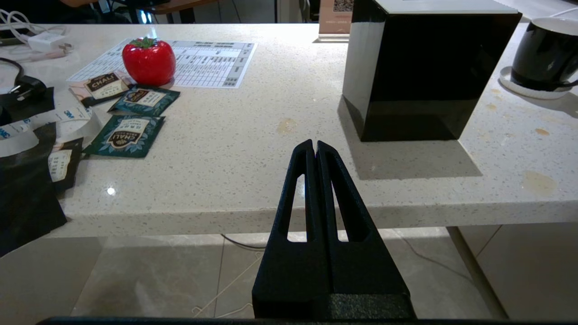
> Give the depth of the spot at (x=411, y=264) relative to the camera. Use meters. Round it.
1.21m
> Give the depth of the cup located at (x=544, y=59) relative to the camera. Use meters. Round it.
0.45m
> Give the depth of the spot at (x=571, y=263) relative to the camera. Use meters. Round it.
0.76m
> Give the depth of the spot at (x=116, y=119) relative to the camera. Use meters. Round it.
0.41m
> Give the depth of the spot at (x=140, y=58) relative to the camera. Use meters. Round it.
0.46m
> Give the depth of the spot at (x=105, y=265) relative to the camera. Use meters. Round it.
1.23m
